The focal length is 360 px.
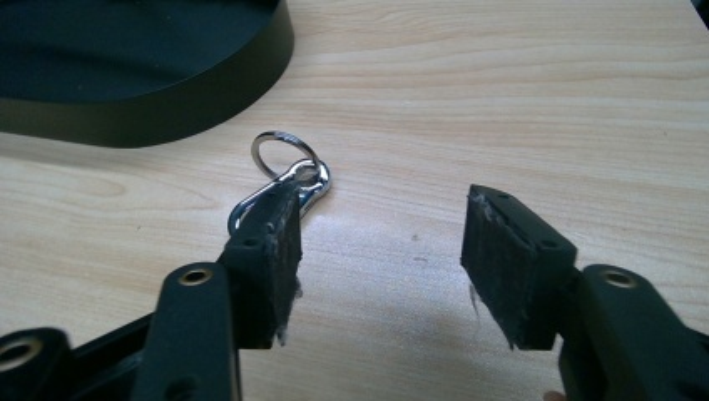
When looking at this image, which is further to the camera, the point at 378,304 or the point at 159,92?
the point at 159,92

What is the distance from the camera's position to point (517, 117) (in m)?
0.170

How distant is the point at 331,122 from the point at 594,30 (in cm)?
16.1

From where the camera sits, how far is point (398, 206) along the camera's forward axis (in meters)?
0.148

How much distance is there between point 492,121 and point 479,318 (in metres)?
0.095

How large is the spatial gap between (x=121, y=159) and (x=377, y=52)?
14.9 centimetres

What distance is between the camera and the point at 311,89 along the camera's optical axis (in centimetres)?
19.6

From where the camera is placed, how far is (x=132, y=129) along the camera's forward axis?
0.174m

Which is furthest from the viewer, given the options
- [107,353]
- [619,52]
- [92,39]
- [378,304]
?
[92,39]

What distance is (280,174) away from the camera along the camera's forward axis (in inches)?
6.54

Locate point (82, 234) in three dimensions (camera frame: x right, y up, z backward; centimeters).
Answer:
(-12.0, -1.5, -15.9)

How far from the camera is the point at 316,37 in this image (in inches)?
8.81

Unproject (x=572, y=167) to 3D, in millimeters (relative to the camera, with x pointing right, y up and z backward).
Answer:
(92, 14, -152)

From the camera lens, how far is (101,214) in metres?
0.165

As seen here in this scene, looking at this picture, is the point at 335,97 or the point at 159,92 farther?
the point at 335,97

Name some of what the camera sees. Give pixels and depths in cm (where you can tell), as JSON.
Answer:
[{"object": "small silver carabiner keychain", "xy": [323, 177], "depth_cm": 15.3}, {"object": "split ring", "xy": [283, 152]}]

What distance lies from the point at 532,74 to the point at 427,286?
131 millimetres

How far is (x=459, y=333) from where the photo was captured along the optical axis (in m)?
0.117
